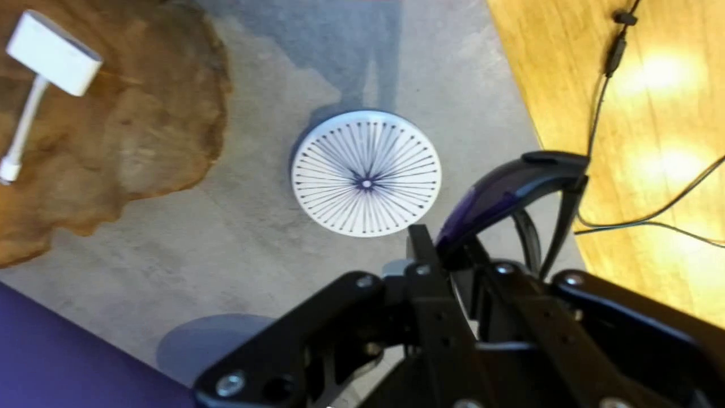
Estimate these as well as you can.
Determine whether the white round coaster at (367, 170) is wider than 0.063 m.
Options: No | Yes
Yes
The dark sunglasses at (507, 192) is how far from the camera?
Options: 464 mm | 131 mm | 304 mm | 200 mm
131 mm
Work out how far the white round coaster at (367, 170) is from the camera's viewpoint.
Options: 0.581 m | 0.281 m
0.281 m
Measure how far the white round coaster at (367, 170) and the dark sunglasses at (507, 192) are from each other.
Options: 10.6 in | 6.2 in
6.2 in
